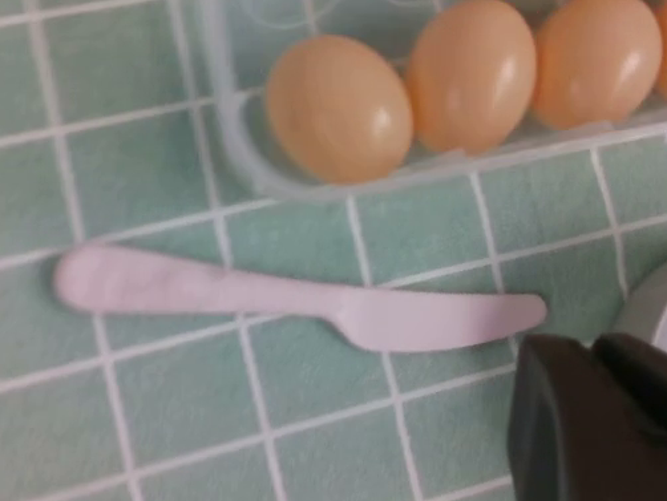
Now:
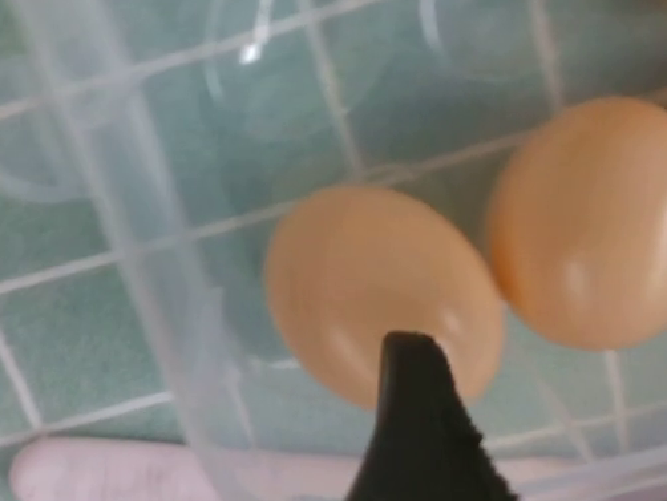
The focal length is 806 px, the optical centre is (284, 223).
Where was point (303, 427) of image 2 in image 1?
[275, 262]
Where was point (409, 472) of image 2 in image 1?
on the gripper
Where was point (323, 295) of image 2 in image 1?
[306, 87]
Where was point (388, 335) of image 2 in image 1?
on the gripper
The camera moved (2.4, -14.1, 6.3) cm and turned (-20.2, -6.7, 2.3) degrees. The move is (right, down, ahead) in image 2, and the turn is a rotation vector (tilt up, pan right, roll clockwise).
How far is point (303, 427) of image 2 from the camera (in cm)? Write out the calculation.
Same point in image 1: (275, 262)
Lens distortion: small
Without the rotation = (275, 262) rotated by (20.2, 6.7, -2.3) degrees = (368, -33)
Disparity in y = -33 - 427 = -460 px
Pixels from centre = -33 - 223 = -256 px
Depth = (focal length * move down - pixels from centre * move ahead) / disparity = (806 * (-14.1) - (-256) * 6.3) / (-460) = (-11364.6 - (-1612.8)) / (-460) = -9751.8 / (-460) = 21.2 cm
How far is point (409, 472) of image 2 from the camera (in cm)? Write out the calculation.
Same point in image 1: it moves with the camera, so can't triangulate
Depth: about 7.6 cm
